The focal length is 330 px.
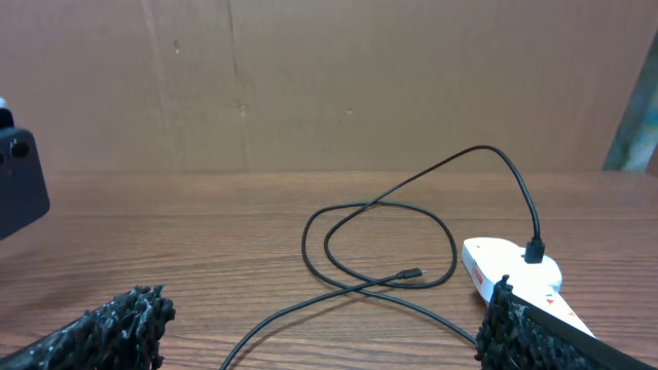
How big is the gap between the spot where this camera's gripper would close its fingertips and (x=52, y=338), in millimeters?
61

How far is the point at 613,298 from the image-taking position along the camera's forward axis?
33.1 centimetres

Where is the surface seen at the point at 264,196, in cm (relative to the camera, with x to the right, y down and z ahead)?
(-10.0, 2.2, 54.7)

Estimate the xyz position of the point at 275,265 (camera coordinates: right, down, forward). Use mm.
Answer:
(-60, 96, 391)

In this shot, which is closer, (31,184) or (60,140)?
(31,184)

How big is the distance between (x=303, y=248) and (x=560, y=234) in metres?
0.334

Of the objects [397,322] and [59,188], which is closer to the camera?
[397,322]

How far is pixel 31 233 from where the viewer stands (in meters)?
0.465

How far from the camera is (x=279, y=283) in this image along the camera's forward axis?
0.364 meters

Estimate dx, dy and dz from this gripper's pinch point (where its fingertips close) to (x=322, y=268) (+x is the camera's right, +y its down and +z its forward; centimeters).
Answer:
(-0.4, 6.3, 28.9)

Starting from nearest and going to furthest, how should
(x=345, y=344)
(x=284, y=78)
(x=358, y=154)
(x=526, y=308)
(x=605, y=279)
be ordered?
(x=526, y=308)
(x=345, y=344)
(x=605, y=279)
(x=284, y=78)
(x=358, y=154)

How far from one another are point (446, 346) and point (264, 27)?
0.513 meters

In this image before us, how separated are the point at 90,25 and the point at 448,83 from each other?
23.89 inches

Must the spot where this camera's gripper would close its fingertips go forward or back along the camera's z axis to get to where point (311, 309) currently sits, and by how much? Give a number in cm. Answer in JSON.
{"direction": "forward", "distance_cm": 23.3}

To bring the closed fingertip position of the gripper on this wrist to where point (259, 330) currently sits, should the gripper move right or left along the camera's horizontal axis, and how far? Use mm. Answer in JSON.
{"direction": "left", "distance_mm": 61}

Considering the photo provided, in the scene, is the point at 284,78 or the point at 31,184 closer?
the point at 31,184

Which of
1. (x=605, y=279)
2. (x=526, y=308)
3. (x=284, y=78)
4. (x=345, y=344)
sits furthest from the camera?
(x=284, y=78)

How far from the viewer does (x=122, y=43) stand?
0.560m

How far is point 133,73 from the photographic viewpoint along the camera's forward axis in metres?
0.580

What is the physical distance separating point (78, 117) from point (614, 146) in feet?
3.223

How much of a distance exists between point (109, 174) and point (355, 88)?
501 millimetres

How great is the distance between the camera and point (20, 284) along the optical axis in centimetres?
37.1

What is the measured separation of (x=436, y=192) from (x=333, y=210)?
17.7 centimetres

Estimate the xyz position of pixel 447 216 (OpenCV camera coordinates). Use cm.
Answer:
(17.5, 4.7, 48.0)

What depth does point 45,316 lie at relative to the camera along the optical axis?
1.077ft

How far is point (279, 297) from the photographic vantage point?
0.345 metres

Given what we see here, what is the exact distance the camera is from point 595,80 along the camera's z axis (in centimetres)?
55.0
